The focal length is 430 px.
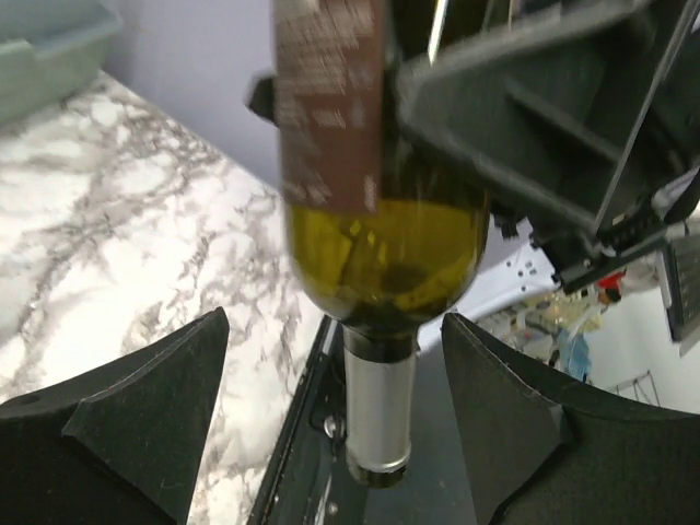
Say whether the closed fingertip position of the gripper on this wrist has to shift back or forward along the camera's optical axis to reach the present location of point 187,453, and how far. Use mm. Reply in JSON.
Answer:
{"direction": "back", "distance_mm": 36}

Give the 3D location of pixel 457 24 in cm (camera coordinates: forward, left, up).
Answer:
(11.6, -2.8, 6.6)

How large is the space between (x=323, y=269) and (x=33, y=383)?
429 millimetres

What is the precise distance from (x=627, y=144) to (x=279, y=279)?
571mm

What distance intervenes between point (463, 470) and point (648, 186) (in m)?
0.57

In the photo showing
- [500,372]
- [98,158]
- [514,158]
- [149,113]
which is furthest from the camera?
[149,113]

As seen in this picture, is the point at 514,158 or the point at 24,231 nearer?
the point at 514,158

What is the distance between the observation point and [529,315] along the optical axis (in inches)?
32.55

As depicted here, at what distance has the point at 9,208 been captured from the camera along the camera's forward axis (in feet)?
1.60

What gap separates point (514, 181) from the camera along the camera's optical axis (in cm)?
12.1

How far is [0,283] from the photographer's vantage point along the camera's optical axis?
44.4cm

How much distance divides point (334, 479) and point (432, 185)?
0.52m

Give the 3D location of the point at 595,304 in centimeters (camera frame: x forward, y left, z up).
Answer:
(93.1, -52.9, -8.0)

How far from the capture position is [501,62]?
0.359 feet

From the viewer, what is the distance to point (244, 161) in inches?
30.61

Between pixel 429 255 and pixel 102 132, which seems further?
pixel 102 132

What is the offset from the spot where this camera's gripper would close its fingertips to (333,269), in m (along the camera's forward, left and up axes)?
(-0.013, 0.000, 0.018)

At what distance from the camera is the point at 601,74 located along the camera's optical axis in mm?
135

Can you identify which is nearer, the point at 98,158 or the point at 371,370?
the point at 371,370

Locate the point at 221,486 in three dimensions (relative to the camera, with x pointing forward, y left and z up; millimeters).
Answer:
(467, 145, -240)

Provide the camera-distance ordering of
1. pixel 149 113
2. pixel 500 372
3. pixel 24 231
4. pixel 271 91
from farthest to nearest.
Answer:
pixel 149 113, pixel 24 231, pixel 271 91, pixel 500 372

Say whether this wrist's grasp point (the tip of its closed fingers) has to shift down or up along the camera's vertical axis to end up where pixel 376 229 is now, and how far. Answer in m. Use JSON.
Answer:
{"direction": "up", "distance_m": 0.030}

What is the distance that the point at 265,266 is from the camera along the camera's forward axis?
0.66 metres

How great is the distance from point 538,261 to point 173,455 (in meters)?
0.48

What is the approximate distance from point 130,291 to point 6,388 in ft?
0.51

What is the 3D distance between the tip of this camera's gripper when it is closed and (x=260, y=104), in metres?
0.09

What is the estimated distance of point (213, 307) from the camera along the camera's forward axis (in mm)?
572
